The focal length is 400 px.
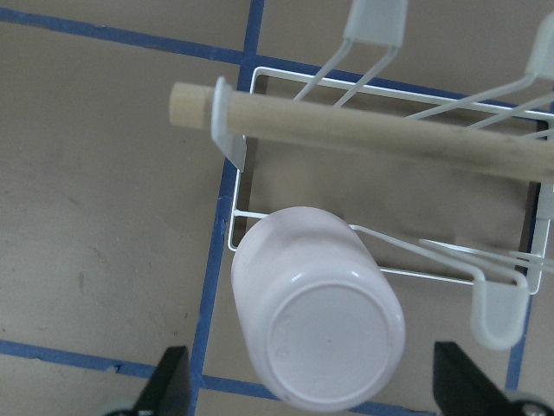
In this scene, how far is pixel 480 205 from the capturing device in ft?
0.984

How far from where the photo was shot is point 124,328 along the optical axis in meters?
0.295

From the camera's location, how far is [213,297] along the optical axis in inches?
11.66

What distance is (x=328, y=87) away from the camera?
11.58 inches

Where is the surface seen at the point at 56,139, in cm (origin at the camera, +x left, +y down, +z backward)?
(16.1, -5.0, -29.1)

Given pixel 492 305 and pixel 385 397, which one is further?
pixel 385 397

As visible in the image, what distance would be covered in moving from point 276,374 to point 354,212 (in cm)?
17.7

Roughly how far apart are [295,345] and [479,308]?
67 mm

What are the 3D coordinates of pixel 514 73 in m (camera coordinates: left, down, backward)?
(-0.176, -0.100, -0.299)

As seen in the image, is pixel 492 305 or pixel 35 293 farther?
pixel 35 293

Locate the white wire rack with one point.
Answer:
(232, 139)

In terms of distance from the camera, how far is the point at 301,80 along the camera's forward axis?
0.292 m

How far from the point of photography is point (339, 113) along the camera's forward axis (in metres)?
0.124

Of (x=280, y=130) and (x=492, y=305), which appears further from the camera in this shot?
(x=492, y=305)

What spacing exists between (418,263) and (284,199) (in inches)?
4.34

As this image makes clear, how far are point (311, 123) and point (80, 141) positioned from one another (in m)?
0.229

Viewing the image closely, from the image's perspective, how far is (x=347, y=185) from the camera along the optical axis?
29.7cm

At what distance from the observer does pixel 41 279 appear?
0.292 m

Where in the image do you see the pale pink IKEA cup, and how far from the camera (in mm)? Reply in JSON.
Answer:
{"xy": [318, 338], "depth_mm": 140}
